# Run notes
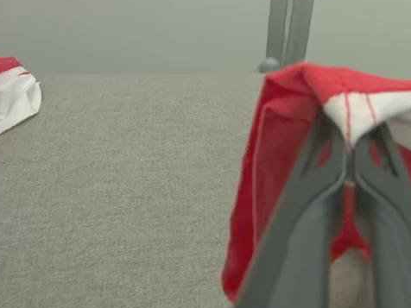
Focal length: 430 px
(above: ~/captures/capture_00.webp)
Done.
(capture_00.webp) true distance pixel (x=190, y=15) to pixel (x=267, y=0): 0.135 m
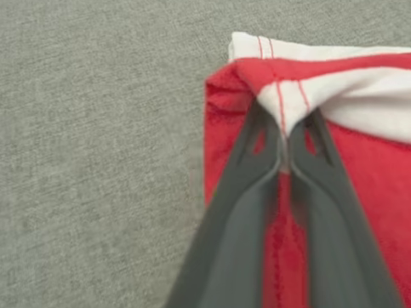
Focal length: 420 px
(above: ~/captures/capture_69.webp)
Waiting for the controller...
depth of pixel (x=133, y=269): 0.137 m
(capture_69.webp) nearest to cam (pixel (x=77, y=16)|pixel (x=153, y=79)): Pixel (x=153, y=79)
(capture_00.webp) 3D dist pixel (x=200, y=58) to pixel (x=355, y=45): 0.298 m
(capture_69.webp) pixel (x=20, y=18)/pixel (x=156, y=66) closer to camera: Pixel (x=156, y=66)
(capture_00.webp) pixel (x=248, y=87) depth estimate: 0.458 m
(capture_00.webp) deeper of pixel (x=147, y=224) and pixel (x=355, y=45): Pixel (x=355, y=45)
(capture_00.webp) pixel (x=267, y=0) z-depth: 0.726 m
